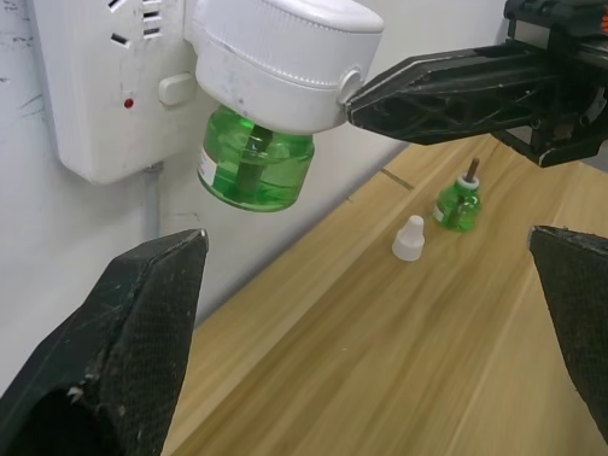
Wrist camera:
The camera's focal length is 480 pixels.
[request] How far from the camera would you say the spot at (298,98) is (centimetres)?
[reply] 15 centimetres
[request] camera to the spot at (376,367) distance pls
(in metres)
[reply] 0.35 metres
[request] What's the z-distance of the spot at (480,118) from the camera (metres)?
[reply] 0.15 metres
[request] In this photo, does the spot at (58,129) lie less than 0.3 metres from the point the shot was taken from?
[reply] Yep
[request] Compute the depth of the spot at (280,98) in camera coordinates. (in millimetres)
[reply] 146 millimetres
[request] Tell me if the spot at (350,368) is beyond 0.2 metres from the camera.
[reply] Yep
